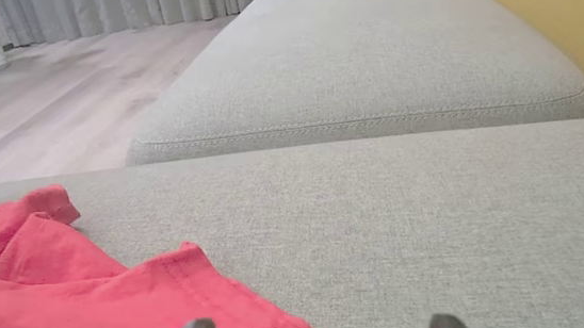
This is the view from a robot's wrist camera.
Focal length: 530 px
### the spot at (7, 28) further than 5600mm from cam
no

### Give the depth of the spot at (53, 49) relative to the camera. I need it in millimeters.
roughly 3572mm

### Could you figure out which of the spot at (110, 148) and the spot at (483, 291) is farther away?
the spot at (110, 148)

### I'm wondering how far the spot at (7, 28) is from the spot at (124, 206). I need it in millimeters.
roughly 4103mm

### How far from the camera would you say the spot at (319, 275) is (millimeters)?
roughly 237mm

### Please tell me the depth of the spot at (124, 206) as seen from the camera. I need it in millimeters.
roughly 342mm

### Give an estimate of the distance between the spot at (483, 291) and the spot at (110, 148). I need it in millimeters.
roughly 1608mm

### How far away does the spot at (213, 277) sit from the point where this was shot (millimeters)?
roughly 230mm

